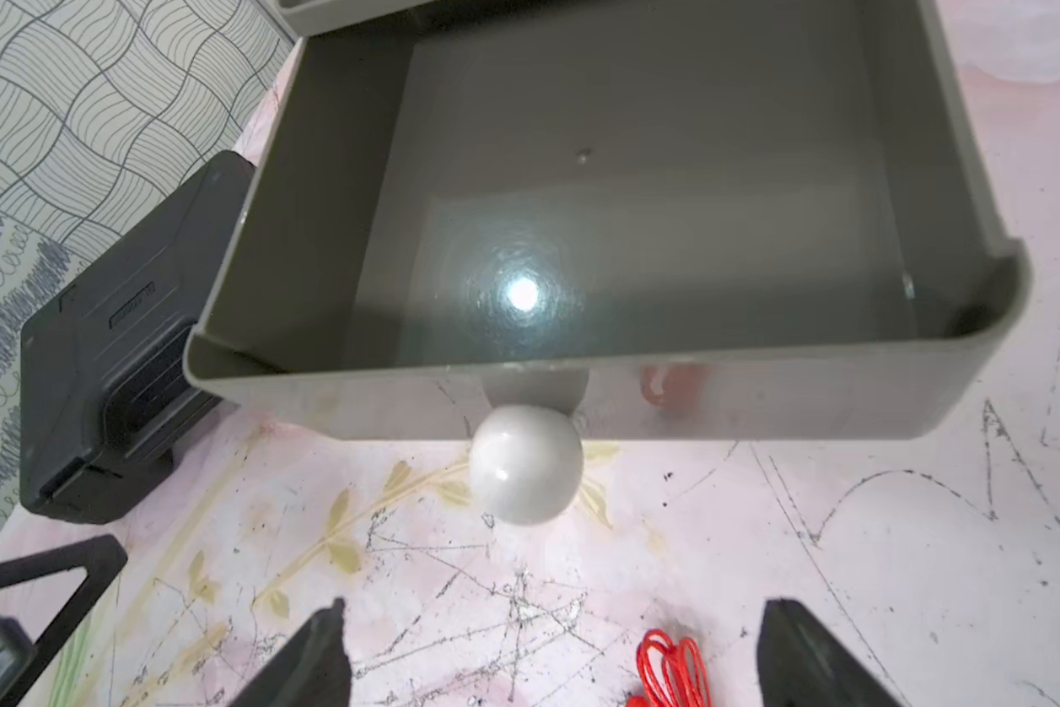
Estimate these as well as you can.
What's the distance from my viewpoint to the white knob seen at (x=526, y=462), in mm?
Approx. 133 millimeters

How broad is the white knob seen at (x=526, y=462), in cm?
Approx. 2.8 centimeters

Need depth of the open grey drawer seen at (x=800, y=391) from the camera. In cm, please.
Approx. 11.5 centimeters

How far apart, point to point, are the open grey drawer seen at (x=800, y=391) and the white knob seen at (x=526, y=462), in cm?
Approx. 6.2 centimeters

